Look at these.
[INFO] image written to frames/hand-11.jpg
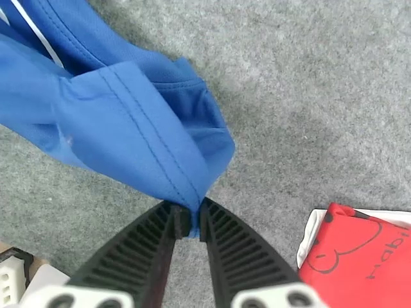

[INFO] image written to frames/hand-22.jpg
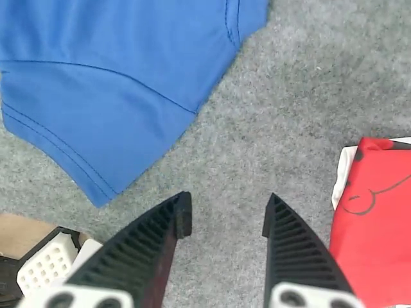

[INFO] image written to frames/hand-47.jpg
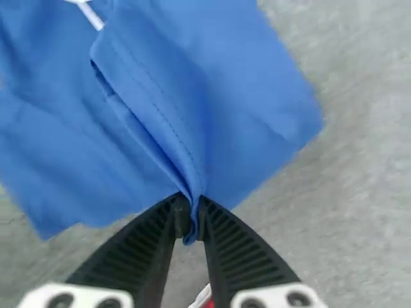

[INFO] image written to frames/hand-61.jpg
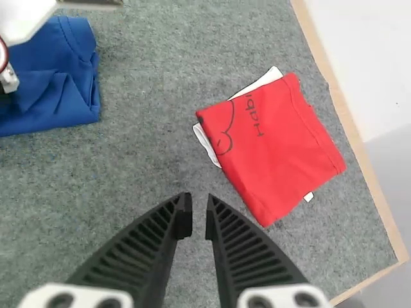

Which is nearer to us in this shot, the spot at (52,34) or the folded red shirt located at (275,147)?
The spot at (52,34).

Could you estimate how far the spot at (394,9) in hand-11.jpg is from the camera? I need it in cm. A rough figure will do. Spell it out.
Twenty-five centimetres.

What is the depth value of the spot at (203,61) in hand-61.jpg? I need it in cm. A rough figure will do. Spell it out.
Thirty-nine centimetres.

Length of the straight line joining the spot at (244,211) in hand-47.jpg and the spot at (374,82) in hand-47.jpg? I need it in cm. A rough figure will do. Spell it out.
Seventeen centimetres.

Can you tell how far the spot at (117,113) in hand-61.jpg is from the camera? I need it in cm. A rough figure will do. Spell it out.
Thirty-one centimetres.

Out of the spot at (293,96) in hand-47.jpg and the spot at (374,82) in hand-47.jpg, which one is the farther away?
The spot at (374,82) in hand-47.jpg.

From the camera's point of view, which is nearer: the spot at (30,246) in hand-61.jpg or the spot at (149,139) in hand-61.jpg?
The spot at (30,246) in hand-61.jpg.

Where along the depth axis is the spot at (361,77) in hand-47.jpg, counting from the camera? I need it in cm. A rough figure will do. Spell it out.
Twenty-seven centimetres.

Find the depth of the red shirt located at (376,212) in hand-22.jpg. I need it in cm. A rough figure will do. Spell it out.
Twenty-three centimetres.

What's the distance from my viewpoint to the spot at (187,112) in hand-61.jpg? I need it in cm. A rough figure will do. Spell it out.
Thirty-five centimetres.

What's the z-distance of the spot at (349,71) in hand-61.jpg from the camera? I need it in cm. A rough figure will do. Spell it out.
Fifty-one centimetres.

